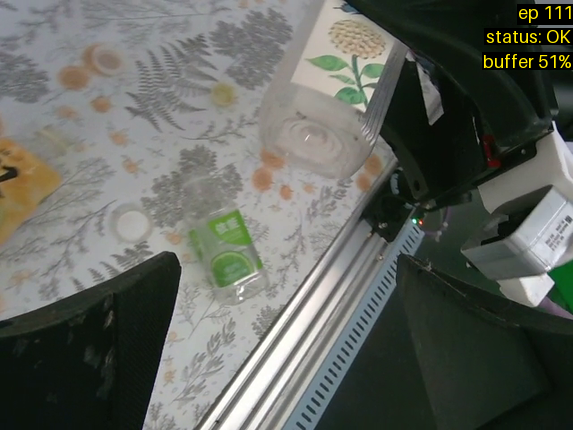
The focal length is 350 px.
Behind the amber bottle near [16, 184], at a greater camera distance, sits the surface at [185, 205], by 12.3 cm.
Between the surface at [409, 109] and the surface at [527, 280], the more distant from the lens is the surface at [409, 109].
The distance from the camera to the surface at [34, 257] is 34.8 cm.
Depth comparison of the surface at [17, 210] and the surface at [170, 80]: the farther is the surface at [170, 80].
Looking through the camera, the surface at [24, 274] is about 34.2 cm away.
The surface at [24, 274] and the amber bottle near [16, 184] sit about 9.7 cm from each other.
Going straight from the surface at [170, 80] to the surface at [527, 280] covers 43.0 cm.
